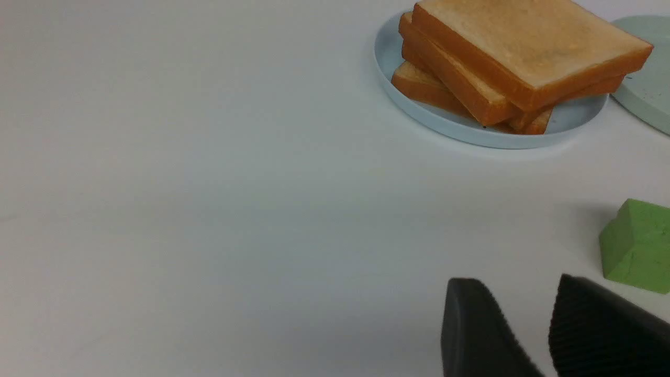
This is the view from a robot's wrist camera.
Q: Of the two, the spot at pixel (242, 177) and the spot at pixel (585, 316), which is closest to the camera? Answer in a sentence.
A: Between the spot at pixel (242, 177) and the spot at pixel (585, 316), the lens is nearest to the spot at pixel (585, 316).
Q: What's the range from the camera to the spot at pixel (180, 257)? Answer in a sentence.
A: The z-distance from the camera to the spot at pixel (180, 257) is 253 millimeters.
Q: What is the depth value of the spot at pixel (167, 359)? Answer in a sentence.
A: The camera is separated from the spot at pixel (167, 359) by 215 millimeters.
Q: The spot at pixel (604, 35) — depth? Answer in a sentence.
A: As far as I can tell, the spot at pixel (604, 35) is 341 millimeters from the camera.
